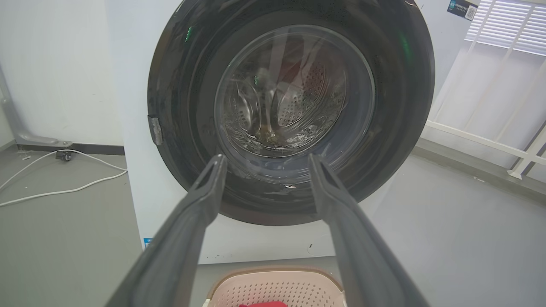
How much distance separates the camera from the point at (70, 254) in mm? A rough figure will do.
555 millimeters

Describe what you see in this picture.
A two-fingered gripper points at the round, dark door of a white front-loading washing machine, with a pale pink basket holding something red on the grey floor below.

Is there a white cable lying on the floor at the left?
Yes, there is.

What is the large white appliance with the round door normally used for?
Washing clothes

